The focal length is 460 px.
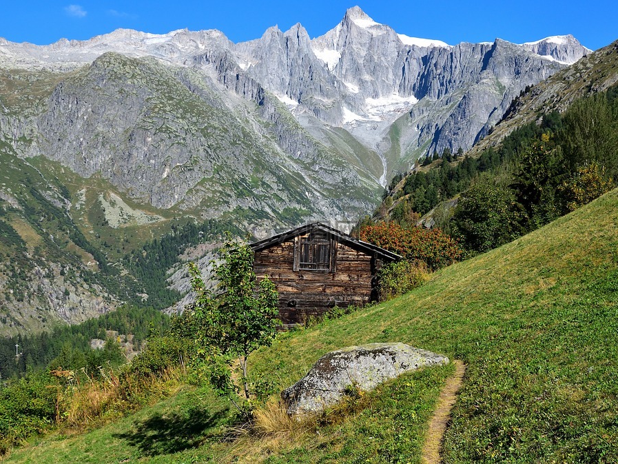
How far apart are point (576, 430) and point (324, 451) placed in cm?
563

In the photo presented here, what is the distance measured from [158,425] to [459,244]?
1385 inches

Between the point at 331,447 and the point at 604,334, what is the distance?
8.45 metres

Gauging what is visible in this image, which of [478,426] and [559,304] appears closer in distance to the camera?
[478,426]

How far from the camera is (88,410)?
2028 cm

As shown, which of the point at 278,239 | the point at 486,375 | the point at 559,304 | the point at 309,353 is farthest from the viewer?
the point at 278,239

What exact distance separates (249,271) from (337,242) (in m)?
22.2

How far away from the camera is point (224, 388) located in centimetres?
1440

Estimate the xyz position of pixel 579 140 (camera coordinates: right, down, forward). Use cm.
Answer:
(3371, -1132, 5797)

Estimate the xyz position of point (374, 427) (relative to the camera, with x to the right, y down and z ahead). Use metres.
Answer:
(1.68, 5.01, 11.86)

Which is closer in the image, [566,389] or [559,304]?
[566,389]

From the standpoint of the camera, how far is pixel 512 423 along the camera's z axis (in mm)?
10025

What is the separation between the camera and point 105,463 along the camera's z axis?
15424 millimetres

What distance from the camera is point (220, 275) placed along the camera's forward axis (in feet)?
48.1

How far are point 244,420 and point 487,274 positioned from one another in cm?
1620

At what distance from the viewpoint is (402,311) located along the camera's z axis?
2533 centimetres

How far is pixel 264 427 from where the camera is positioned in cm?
1362

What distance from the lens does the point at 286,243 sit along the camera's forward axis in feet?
121

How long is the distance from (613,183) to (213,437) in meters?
52.2

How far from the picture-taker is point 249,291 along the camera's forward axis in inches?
588

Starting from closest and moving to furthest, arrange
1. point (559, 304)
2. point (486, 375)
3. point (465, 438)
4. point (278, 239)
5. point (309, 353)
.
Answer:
1. point (465, 438)
2. point (486, 375)
3. point (559, 304)
4. point (309, 353)
5. point (278, 239)

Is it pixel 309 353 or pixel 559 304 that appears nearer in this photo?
pixel 559 304

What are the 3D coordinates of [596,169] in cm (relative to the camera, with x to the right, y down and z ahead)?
(2741, -598, 4443)
